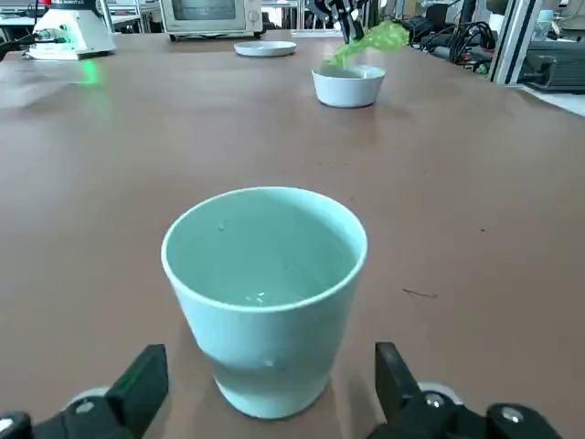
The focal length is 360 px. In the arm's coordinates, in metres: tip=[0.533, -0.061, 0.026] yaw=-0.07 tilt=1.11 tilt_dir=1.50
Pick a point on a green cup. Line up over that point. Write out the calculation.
Green cup: at (266, 320)
Going straight down, the gripper lands at: (276, 384)
Gap right in the image ~ 0.000 m
Gap up in the image ~ -0.028 m, after correcting for the viewing angle (in raw pixels, the point is above the landing spot)
Image right, in the arm's axes = (cos(yaw), sin(yaw)) = (cos(-0.07), sin(-0.07)) = (0.998, -0.070)
Image up, in the arm's axes = (-sin(yaw), cos(yaw)) = (0.070, 0.998)
Move = gap right * image right + gap up * image up = 0.000 * (0.998, -0.070) + (-0.028) * (0.070, 0.998) = (-0.002, -0.028) m
Goal = tip + move = (0.533, -0.061) + (-0.002, -0.028) = (0.531, -0.089) m
Distance to move = sqrt((-0.002)**2 + (-0.028)**2) = 0.028 m
Lined up before the move (within 0.02 m)? 0.028 >= 0.02, so no
